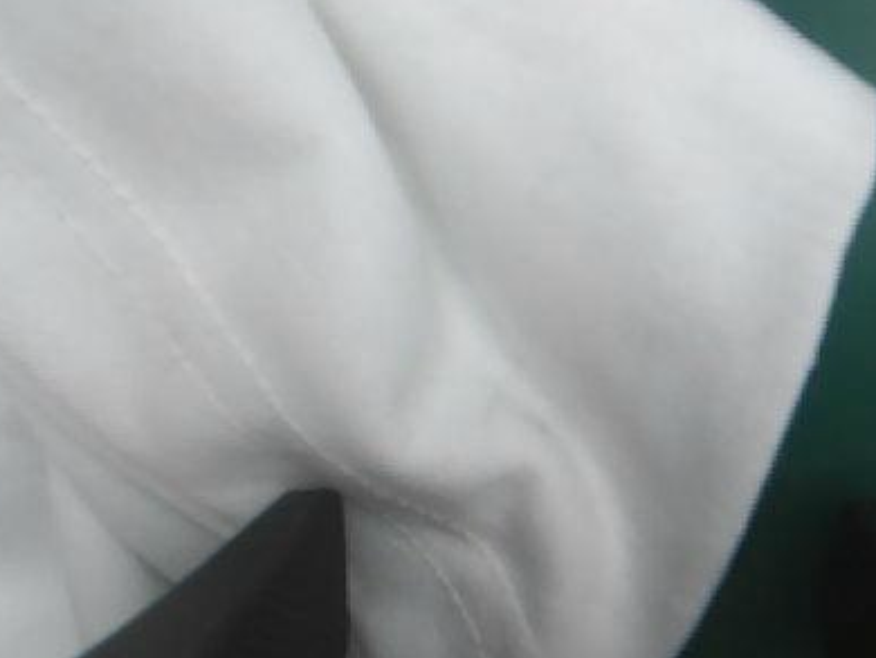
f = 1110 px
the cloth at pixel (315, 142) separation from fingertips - 2.2 in
